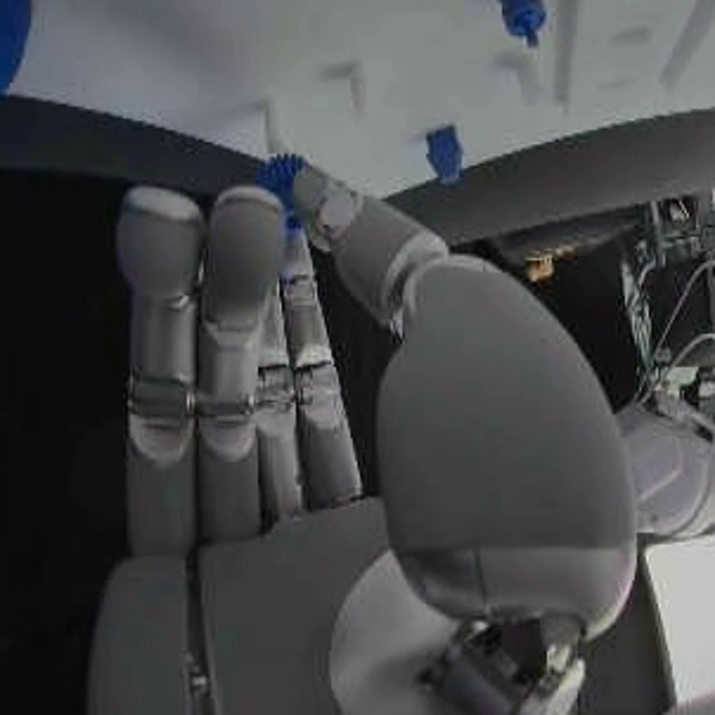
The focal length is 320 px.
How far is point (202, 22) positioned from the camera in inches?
2.75

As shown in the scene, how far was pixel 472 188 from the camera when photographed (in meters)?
0.290

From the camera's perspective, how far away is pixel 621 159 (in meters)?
0.222

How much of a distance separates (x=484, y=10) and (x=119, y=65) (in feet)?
0.423

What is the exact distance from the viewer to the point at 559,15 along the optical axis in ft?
0.253

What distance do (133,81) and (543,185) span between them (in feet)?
1.203

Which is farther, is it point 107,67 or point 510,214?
point 510,214

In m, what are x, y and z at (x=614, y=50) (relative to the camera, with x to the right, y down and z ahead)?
(0.114, -0.105, 0.086)

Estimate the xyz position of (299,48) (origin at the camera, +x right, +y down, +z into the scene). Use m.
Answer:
(-0.021, -0.088, 0.092)

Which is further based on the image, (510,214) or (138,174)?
(510,214)

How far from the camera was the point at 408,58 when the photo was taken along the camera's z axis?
0.104 meters

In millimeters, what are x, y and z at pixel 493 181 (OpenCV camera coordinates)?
(133, -136, 276)

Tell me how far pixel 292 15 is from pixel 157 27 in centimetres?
4.3

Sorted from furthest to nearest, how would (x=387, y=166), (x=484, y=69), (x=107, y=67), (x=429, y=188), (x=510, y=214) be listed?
(x=510, y=214) → (x=429, y=188) → (x=387, y=166) → (x=484, y=69) → (x=107, y=67)

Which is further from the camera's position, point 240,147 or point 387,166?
point 387,166

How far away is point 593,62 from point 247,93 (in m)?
0.156

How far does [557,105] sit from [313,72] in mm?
140

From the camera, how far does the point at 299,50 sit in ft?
0.304

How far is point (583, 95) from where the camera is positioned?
0.410ft

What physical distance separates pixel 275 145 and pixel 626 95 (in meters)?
0.196

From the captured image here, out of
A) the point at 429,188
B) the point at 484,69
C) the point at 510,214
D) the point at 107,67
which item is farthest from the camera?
the point at 510,214

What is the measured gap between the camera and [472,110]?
5.71 inches

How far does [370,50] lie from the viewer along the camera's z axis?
0.098 metres
